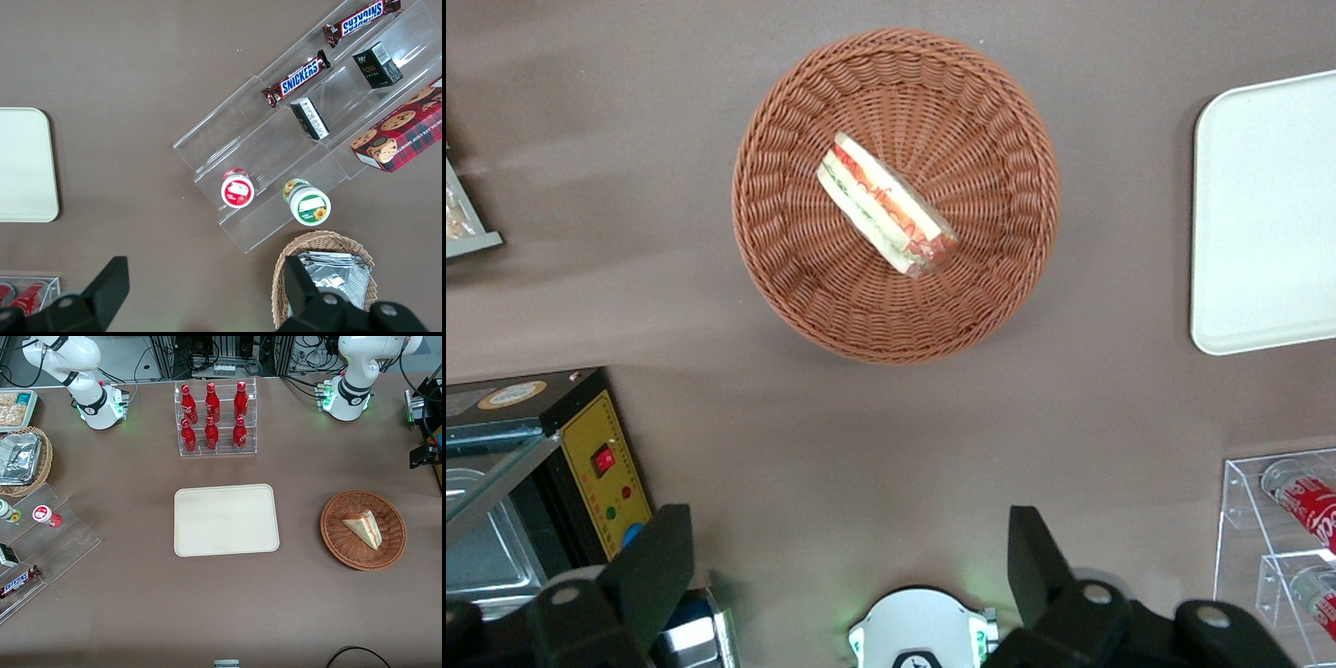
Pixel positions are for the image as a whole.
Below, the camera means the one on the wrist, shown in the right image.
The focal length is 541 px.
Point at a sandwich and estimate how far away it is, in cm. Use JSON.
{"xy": [884, 209], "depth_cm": 43.7}
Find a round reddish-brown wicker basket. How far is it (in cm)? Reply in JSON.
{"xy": [781, 266], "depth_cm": 52.3}
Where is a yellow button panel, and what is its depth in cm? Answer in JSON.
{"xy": [599, 460], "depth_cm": 56.0}
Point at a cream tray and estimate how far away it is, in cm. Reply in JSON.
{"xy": [1268, 209], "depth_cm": 53.1}
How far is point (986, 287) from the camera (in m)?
0.533
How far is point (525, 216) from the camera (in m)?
0.539
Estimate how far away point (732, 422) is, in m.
0.623
